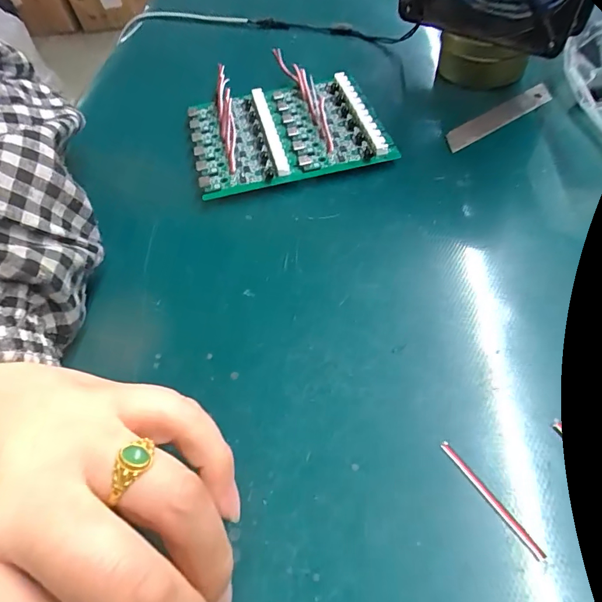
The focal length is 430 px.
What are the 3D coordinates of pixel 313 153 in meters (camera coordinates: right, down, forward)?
(0.008, -0.094, 0.273)

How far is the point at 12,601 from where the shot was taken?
10.2cm

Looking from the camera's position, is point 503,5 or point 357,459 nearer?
point 357,459

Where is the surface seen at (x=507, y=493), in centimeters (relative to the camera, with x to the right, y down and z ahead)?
(7.7, 7.2, 15.9)

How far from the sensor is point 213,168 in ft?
0.893

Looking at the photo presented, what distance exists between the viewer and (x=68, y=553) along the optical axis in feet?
0.338

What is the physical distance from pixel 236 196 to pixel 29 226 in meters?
0.118

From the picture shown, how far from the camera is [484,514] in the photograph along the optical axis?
0.156 metres

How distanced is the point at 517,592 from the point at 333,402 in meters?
0.091

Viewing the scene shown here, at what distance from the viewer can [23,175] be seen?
18.0cm

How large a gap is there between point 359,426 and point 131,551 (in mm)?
99

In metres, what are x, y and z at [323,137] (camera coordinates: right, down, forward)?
(0.015, -0.108, 0.280)

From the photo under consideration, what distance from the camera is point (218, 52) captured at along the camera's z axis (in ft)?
1.455

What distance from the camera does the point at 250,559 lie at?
0.155m

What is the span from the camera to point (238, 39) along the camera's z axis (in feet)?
1.367

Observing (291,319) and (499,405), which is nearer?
(499,405)

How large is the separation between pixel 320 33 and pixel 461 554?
15.85 inches

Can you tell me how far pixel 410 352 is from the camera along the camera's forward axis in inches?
7.76

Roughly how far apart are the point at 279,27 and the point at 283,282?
0.948 feet

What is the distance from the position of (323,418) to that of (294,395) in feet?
0.055

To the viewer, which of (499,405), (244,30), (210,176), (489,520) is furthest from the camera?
(244,30)

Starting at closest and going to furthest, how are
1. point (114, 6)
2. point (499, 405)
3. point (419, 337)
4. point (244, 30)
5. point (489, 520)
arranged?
1. point (489, 520)
2. point (499, 405)
3. point (419, 337)
4. point (244, 30)
5. point (114, 6)

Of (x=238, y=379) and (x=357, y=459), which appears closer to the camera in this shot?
(x=357, y=459)
